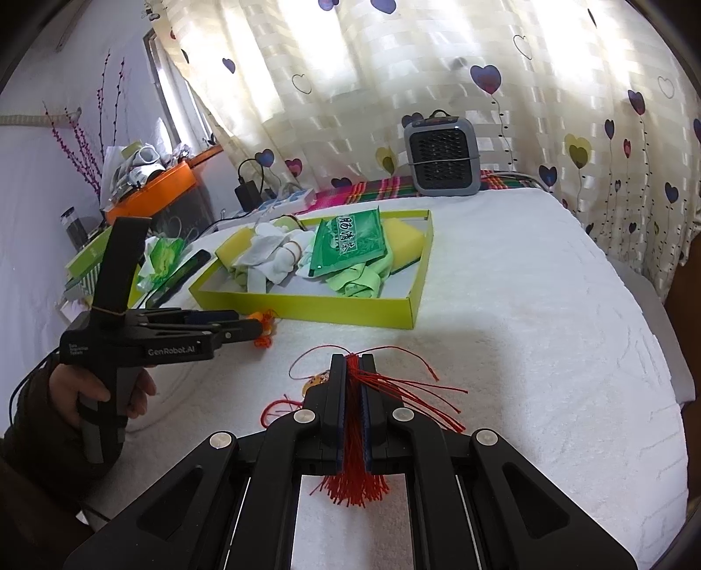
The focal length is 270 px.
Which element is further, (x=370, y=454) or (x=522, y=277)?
(x=522, y=277)

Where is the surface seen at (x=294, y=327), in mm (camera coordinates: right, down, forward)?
(-52, 32, 251)

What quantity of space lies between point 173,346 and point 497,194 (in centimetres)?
44.8

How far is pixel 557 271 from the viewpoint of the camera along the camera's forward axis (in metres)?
0.206

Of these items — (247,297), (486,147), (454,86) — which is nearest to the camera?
(247,297)

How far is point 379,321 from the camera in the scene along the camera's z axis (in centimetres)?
21.3

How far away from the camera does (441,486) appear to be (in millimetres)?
48

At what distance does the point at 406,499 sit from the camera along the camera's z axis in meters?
0.114

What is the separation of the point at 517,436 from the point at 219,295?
0.302m

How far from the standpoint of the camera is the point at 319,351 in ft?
0.719

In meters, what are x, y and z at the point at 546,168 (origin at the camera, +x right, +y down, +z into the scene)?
(0.384, -0.245, 0.377)

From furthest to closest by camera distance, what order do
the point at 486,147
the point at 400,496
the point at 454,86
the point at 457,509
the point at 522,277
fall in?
the point at 486,147, the point at 454,86, the point at 522,277, the point at 400,496, the point at 457,509

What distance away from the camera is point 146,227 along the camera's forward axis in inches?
5.41

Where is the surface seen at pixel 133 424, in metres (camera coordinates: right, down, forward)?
(-0.234, 0.142, 0.197)

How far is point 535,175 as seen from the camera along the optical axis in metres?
0.410

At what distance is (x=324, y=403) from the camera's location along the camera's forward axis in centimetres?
8.6

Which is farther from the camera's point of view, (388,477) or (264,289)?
(264,289)

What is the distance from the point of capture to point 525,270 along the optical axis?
0.220 meters

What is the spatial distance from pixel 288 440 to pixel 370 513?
0.318 ft

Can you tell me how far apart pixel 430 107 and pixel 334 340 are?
1.538 ft

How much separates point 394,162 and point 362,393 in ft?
1.777

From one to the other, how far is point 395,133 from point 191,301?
1.590ft

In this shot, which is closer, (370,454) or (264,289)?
(370,454)
